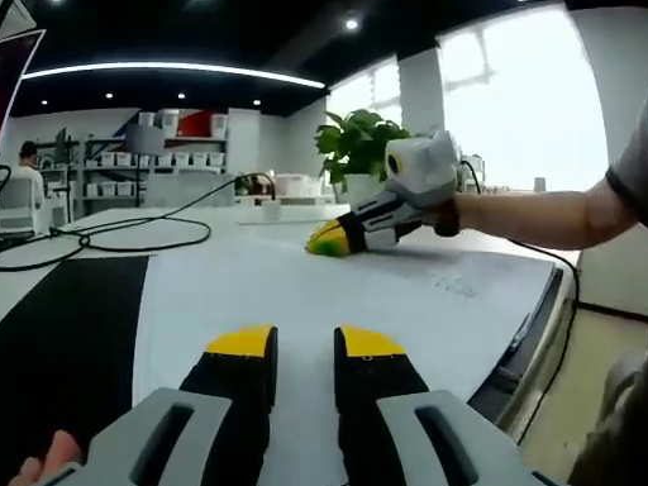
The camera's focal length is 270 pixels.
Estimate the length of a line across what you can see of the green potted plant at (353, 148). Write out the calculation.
True span: about 26.9 cm
Edge pixels: (333, 185), (375, 112)
Span in the image = sqrt((375 - 333)^2 + (185 - 112)^2) = 84 px
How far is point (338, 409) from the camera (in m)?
0.076
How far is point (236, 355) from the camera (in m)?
0.082
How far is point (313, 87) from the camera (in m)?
4.518
